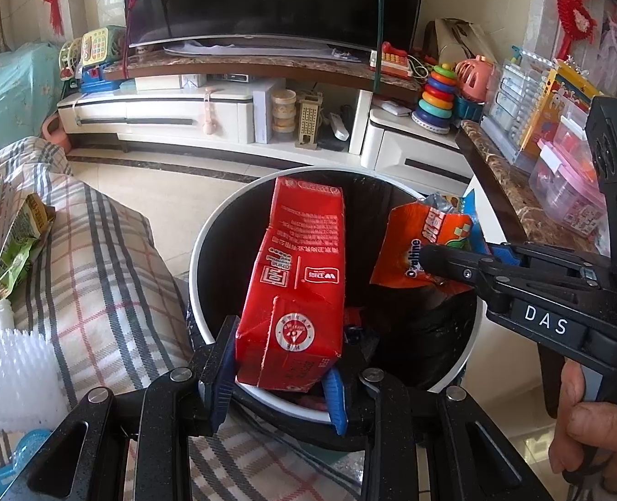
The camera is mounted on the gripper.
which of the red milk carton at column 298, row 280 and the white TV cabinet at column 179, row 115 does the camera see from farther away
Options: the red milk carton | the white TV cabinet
the white TV cabinet
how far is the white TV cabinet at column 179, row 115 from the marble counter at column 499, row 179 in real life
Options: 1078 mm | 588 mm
1078 mm
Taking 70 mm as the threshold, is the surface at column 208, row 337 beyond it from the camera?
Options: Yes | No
Yes
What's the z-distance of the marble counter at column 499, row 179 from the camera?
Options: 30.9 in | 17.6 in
17.6 in
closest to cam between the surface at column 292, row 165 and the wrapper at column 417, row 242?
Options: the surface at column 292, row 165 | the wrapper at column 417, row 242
the wrapper at column 417, row 242
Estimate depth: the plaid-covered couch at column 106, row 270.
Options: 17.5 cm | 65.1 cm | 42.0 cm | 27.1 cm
17.5 cm
